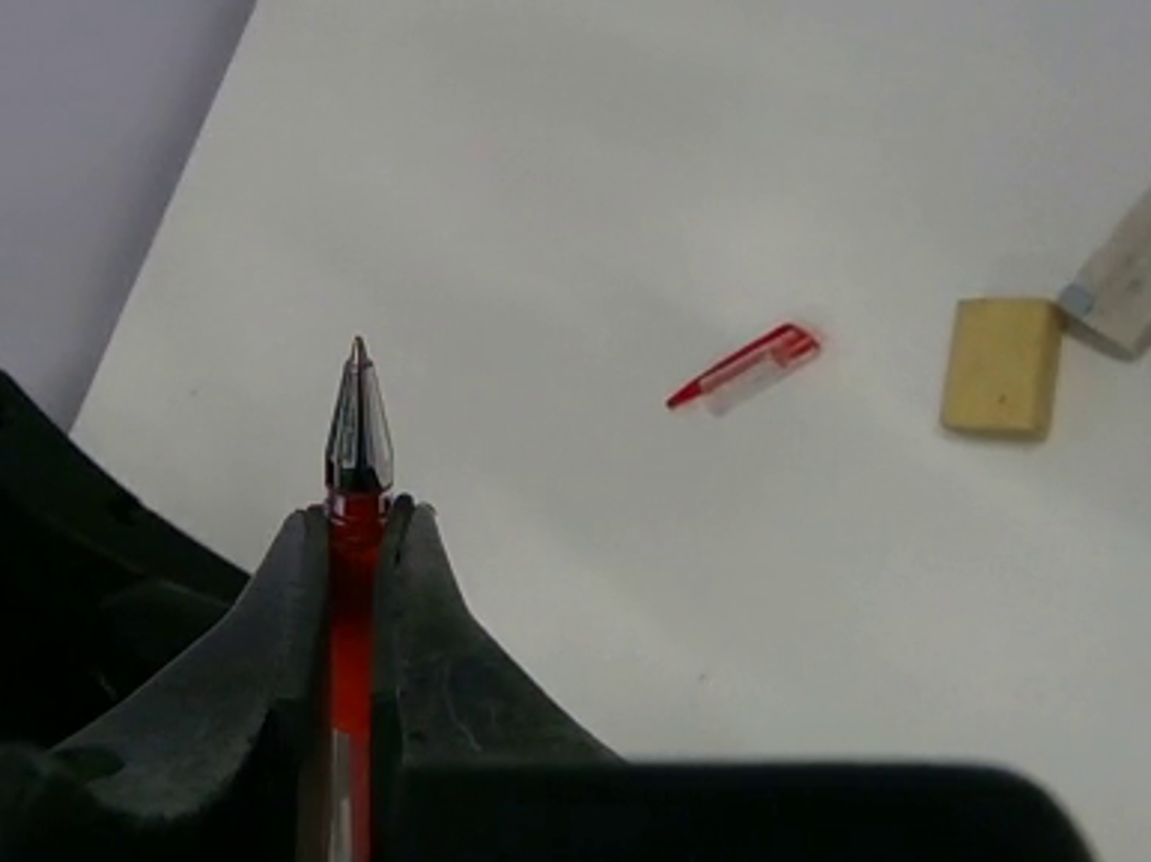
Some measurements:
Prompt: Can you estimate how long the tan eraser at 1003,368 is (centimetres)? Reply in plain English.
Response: I'd guess 3.3 centimeters.

